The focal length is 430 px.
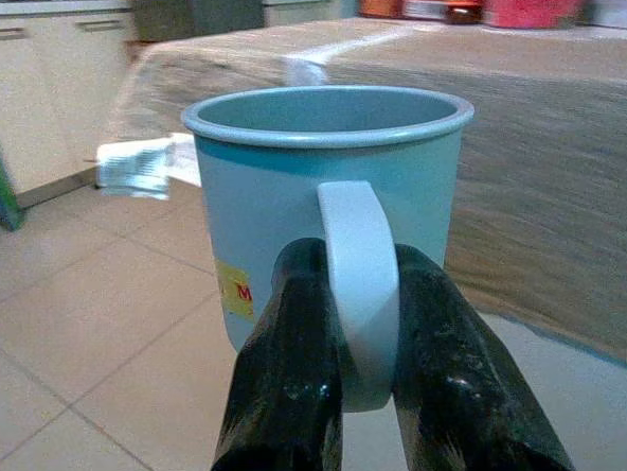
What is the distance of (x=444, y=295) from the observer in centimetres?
7.1

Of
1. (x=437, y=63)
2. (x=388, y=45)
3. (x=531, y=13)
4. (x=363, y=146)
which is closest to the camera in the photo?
(x=363, y=146)

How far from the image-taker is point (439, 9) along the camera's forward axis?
68.7 cm

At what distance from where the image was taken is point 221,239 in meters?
0.13

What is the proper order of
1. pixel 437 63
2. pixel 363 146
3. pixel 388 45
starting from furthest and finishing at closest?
pixel 388 45 → pixel 437 63 → pixel 363 146

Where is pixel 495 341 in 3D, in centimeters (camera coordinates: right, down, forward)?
(2.8, 1.6, 6.6)

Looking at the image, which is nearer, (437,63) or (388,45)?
(437,63)

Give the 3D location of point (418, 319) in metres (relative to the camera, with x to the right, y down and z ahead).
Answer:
(0.016, 0.013, 0.067)

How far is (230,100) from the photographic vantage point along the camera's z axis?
0.515ft

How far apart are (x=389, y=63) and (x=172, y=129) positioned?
274 millimetres

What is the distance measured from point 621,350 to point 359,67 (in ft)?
1.00

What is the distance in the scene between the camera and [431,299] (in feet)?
0.23

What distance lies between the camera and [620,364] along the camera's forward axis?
0.34 meters

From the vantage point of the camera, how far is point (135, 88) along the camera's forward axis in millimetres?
470

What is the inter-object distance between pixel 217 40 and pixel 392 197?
423 mm

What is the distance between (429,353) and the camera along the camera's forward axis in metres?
0.06

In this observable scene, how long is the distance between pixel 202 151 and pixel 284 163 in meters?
0.03

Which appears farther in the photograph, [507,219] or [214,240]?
[507,219]

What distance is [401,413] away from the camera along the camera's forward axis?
7.2 cm

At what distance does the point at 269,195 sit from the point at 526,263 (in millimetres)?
297

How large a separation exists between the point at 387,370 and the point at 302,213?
0.142 feet

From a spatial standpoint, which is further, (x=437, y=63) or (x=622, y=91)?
(x=437, y=63)

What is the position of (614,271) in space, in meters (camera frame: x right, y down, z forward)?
(0.216, 0.025, 0.304)
